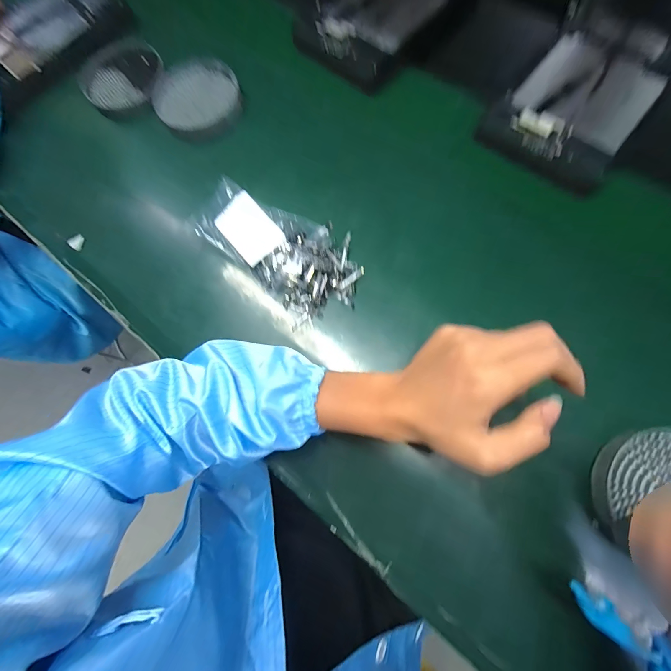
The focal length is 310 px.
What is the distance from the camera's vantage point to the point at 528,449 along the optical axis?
185 mm

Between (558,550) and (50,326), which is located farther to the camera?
(50,326)

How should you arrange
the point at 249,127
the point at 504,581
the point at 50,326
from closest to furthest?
the point at 504,581 < the point at 249,127 < the point at 50,326

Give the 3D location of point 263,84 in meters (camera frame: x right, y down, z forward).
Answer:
(-0.097, -0.337, 0.417)

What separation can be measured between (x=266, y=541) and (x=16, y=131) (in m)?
0.666

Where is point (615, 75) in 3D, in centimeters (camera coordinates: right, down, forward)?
(33.0, -30.7, 36.6)

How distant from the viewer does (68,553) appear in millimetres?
175

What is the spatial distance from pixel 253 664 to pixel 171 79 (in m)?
0.664

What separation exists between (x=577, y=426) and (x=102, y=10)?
0.850 meters

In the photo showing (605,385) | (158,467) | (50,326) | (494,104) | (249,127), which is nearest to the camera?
(158,467)

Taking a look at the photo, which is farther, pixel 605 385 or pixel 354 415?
pixel 605 385

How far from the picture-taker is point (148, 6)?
0.498 m

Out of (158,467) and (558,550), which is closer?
(158,467)

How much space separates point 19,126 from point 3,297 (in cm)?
28.2

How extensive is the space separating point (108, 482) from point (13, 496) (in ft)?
0.143

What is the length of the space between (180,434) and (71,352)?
2.109 ft

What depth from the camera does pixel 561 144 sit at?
0.349m

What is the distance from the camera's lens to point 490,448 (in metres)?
0.192

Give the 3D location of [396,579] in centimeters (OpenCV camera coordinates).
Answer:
(5.2, 21.0, 26.8)

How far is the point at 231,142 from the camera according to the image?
1.342ft

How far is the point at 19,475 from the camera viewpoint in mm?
184

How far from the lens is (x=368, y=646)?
34.1 cm

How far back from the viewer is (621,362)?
0.312m
